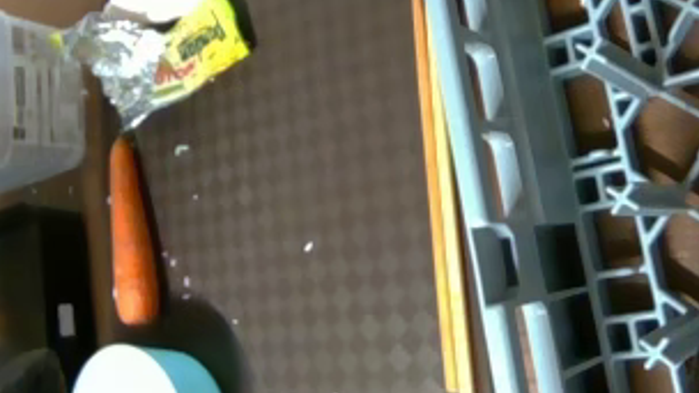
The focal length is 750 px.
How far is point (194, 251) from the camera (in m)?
0.506
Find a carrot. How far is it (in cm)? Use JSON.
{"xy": [132, 247], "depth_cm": 51.4}
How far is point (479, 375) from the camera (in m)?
0.380
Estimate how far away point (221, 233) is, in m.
0.494
